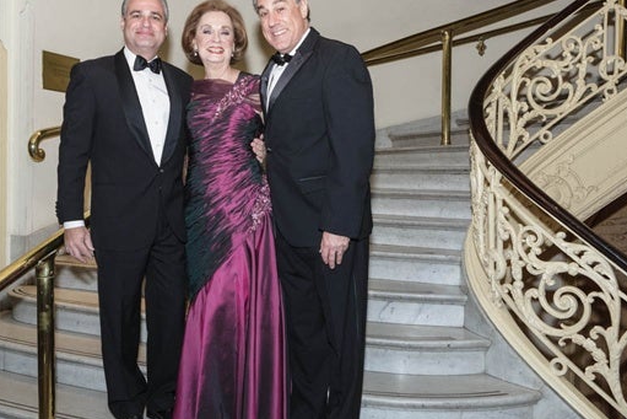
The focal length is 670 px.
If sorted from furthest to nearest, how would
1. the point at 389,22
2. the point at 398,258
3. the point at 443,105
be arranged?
the point at 389,22, the point at 443,105, the point at 398,258

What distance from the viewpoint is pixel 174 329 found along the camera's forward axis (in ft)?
7.87

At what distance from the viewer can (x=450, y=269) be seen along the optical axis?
333 cm

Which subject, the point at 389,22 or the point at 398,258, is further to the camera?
the point at 389,22

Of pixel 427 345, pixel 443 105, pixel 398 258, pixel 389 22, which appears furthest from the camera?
pixel 389 22

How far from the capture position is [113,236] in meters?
2.27

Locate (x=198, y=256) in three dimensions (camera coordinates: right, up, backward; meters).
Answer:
(-0.41, -0.16, -2.36)

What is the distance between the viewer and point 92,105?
2.25 meters

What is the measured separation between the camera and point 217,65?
2.36m

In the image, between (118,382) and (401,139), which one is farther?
(401,139)

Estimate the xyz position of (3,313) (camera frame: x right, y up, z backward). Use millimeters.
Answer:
(-1738, -584, -3743)

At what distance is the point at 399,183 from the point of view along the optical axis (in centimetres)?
422

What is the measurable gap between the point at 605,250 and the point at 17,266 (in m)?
2.03

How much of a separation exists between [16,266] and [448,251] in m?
2.07

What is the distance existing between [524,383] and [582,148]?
1.45 meters

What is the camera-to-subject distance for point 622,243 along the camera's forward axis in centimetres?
448

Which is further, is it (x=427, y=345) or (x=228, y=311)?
(x=427, y=345)

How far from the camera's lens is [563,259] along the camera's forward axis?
389cm

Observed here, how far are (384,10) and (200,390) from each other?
3.97 meters

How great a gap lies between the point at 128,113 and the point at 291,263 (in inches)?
29.7

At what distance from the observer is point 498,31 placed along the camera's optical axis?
508 centimetres

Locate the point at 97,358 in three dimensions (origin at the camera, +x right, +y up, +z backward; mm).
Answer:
(-951, -653, -2949)

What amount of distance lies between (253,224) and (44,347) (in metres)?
0.79
